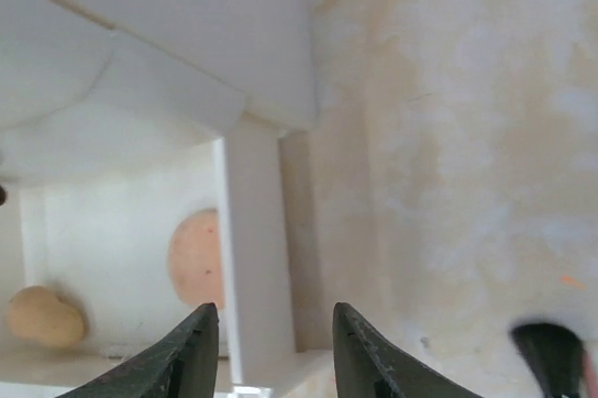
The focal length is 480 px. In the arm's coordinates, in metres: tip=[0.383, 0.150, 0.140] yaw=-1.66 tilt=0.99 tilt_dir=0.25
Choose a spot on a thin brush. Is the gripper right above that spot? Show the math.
Thin brush: pixel (549, 344)
Spot straight below the gripper: (379, 291)
Offset right in the image ≈ 0.082 m
Offset up in the image ≈ -0.021 m
Image right, in the arm's axes = (cos(yaw), sin(yaw)) = (cos(-1.66), sin(-1.66)) = (-0.089, -0.996)
Image up, in the arm's axes = (-sin(yaw), cos(yaw)) = (0.996, -0.089)
Move = offset right × image right + offset up × image up = 0.082 × (-0.089, -0.996) + (-0.021) × (0.996, -0.089) = (-0.028, -0.080) m
Goal = tip + move = (0.383, 0.150) + (-0.028, -0.080) = (0.355, 0.070) m
Distance to move = √((-0.028)² + (-0.080)²) = 0.085 m
Lined up (within 0.02 m)? 0.085 ≥ 0.02, so no
